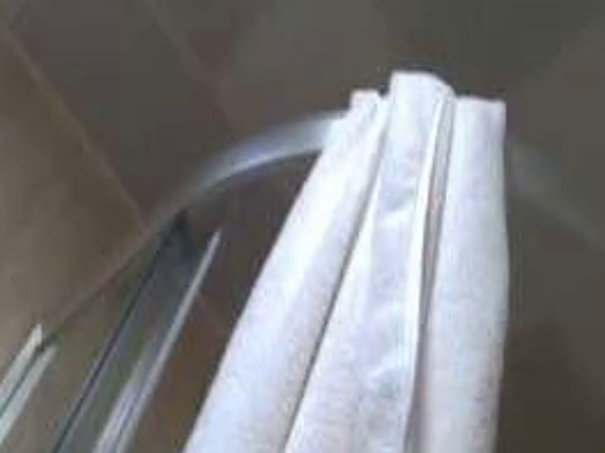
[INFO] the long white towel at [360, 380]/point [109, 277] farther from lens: point [109, 277]
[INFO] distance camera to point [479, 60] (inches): 46.6
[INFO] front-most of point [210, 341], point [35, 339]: point [35, 339]
